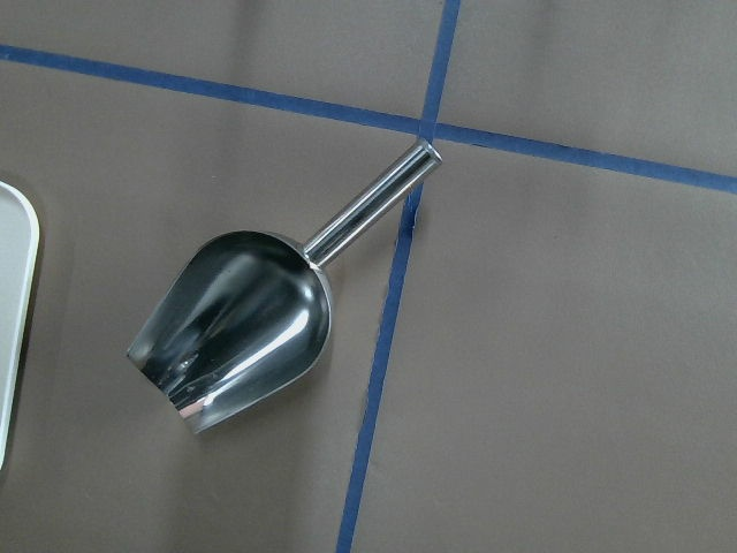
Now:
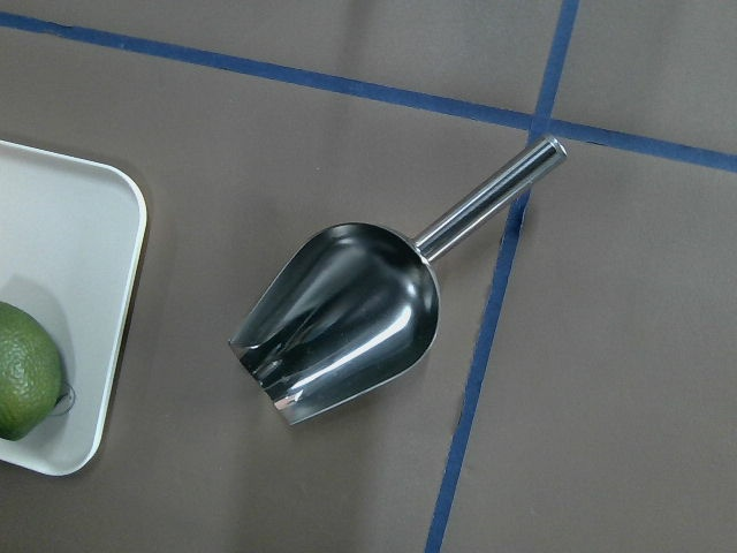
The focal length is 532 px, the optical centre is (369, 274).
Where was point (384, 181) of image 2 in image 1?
[279, 187]
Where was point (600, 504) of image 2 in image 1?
[500, 490]
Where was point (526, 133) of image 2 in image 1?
[415, 137]
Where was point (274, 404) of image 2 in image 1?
[179, 413]
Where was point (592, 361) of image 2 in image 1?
[486, 354]
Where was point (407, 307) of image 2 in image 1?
[304, 310]
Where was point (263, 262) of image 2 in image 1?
[162, 271]
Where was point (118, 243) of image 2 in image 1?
[11, 259]
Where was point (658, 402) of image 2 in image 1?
[548, 390]
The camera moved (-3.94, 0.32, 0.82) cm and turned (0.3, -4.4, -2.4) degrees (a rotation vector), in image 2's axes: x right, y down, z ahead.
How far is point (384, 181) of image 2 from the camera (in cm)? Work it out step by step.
Same point in image 1: (279, 187)
Lens distortion: small
Without the rotation = (279, 187) rotated by (-0.3, 4.4, 2.4) degrees = (324, 188)
Parallax in x = 324 − 384 = -60 px
Pixels from centre = 324 − 369 = -45 px
Depth = (focal length × move right − pixels from centre × move ahead) / parallax = (532 × (-3.94) − (-45) × 0.82) / (-60) = (-2096.08 − (-36.9)) / (-60) = -2059.18 / (-60) = 34.3 cm
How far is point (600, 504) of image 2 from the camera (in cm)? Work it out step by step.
Same point in image 1: (500, 490)
Lens distortion: small
Without the rotation = (500, 490) rotated by (-0.3, 4.4, 2.4) degrees = (535, 504)
Parallax in x = 535 − 600 = -65 px
Pixels from centre = 535 − 369 = 166 px
Depth = (focal length × move right − pixels from centre × move ahead) / parallax = (532 × (-3.94) − 166 × 0.82) / (-65) = (-2096.08 − 136.12) / (-65) = -2232.2 / (-65) = 34.3 cm
